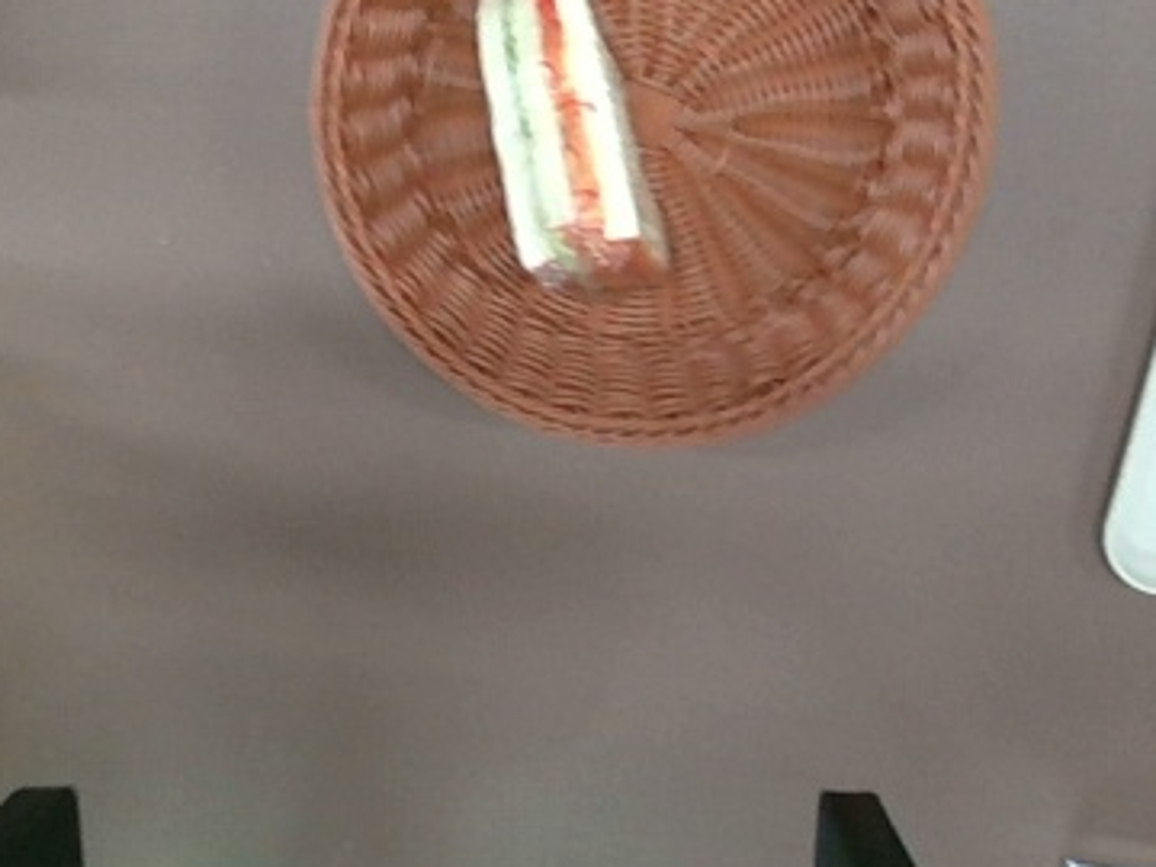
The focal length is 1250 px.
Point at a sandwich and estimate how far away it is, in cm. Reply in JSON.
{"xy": [566, 120], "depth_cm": 50.0}
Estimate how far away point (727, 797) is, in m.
0.692
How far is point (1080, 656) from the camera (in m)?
0.654
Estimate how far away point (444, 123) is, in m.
0.589
